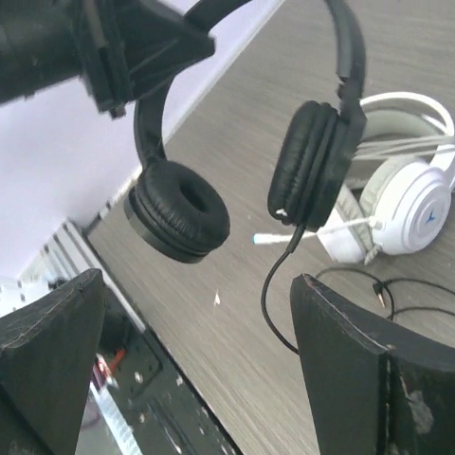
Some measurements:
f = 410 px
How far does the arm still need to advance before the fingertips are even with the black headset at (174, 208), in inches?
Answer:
3.5 in.
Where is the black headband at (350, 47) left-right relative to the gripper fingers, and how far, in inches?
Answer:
Right 3.2 in.
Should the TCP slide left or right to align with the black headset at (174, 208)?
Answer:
Left.
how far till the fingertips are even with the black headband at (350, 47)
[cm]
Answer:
13.2 cm.
